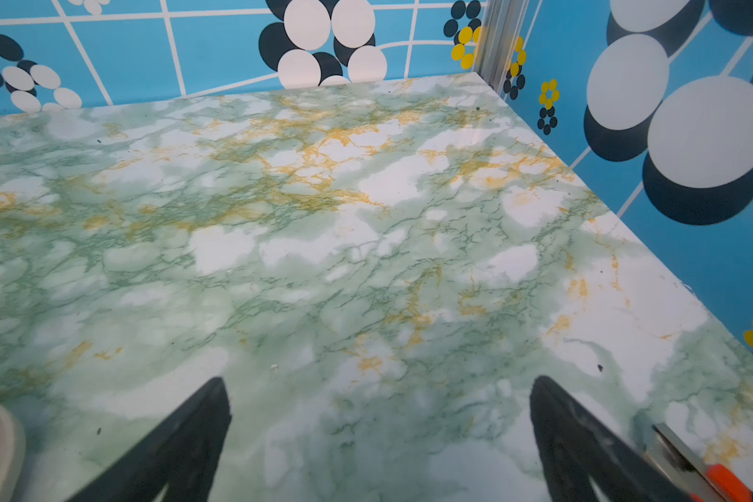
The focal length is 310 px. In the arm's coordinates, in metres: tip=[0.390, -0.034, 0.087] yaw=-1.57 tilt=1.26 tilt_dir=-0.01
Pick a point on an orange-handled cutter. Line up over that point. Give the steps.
Orange-handled cutter: at (719, 475)
Spot straight below the gripper: (369, 450)
Error right in the picture ≈ 0.151 m
Error up in the picture ≈ -0.012 m
Picture right, in the arm's axes = (cos(yaw), sin(yaw)) = (cos(-1.57), sin(-1.57)) = (0.001, -1.000)
Picture up, in the arm's axes = (-sin(yaw), cos(yaw)) = (1.000, 0.001)
Move = error right × picture right + error up × picture up = 0.151 × (0.001, -1.000) + (-0.012) × (1.000, 0.001) = (-0.012, -0.151) m
New position = tip + move = (0.390, -0.034) + (-0.012, -0.151) = (0.378, -0.185) m
Distance to move = √((-0.012)² + (-0.151)²) = 0.151 m
Lined up already (within 0.02 m)? 0.151 ≥ 0.02, so no
